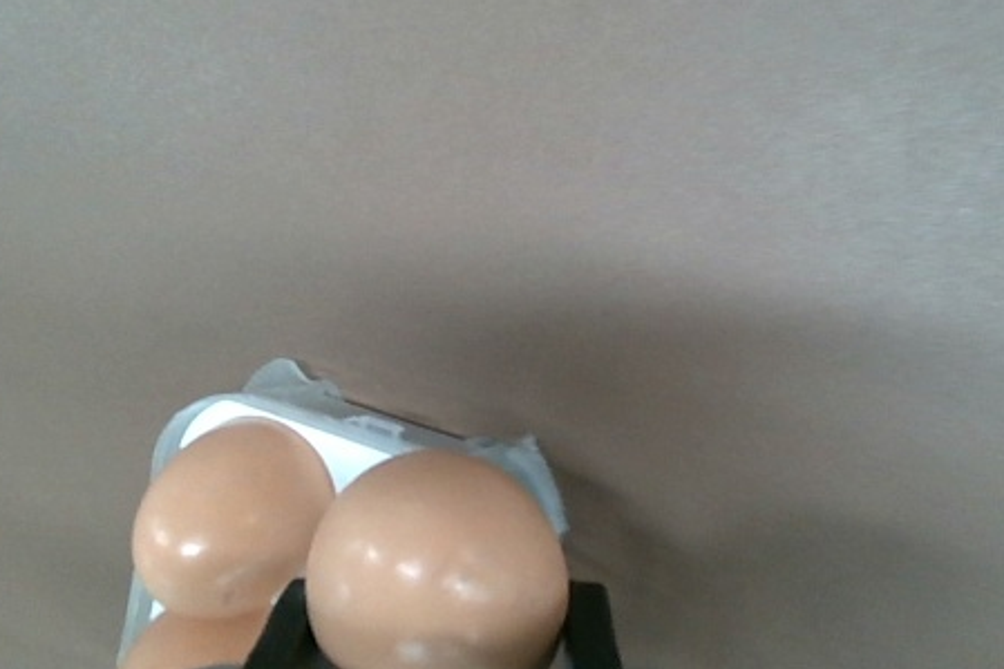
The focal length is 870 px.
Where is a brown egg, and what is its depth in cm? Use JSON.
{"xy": [437, 576], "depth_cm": 13.0}
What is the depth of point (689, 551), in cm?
21.7
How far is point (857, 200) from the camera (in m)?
0.201
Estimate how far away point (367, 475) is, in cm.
14.6
